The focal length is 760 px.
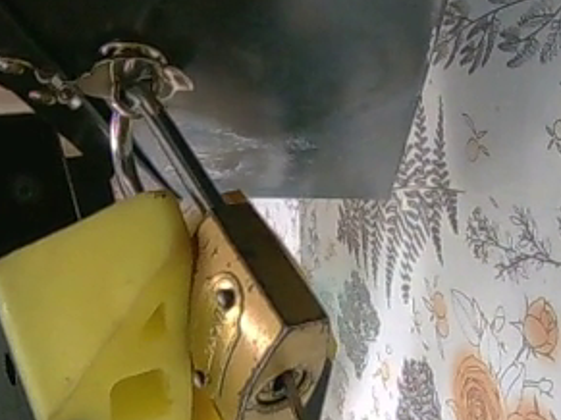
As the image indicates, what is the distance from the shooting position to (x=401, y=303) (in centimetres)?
32.5

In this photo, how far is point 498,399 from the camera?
242mm

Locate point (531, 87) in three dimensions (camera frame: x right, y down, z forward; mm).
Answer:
(71, -34, 209)

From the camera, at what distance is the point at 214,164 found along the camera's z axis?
19.7cm

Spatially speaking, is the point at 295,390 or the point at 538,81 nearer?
the point at 295,390

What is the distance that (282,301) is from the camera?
10.3 centimetres

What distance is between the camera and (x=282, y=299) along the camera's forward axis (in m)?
0.104

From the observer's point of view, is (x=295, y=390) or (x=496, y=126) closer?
(x=295, y=390)

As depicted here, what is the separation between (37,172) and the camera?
0.205 metres

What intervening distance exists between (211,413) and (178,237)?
0.037 metres

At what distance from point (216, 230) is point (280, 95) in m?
0.064

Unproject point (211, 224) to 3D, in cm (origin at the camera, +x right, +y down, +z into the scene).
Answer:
(-1.0, 0.2, 11.4)

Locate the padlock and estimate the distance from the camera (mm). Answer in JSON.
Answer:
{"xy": [257, 334], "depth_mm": 104}

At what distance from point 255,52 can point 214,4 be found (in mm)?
19

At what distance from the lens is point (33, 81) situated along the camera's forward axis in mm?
146

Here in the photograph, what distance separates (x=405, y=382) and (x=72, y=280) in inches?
9.12

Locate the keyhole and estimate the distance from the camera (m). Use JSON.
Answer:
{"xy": [276, 390], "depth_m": 0.109}

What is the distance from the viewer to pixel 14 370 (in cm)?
13.2

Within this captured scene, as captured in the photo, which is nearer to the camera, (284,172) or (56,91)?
(56,91)
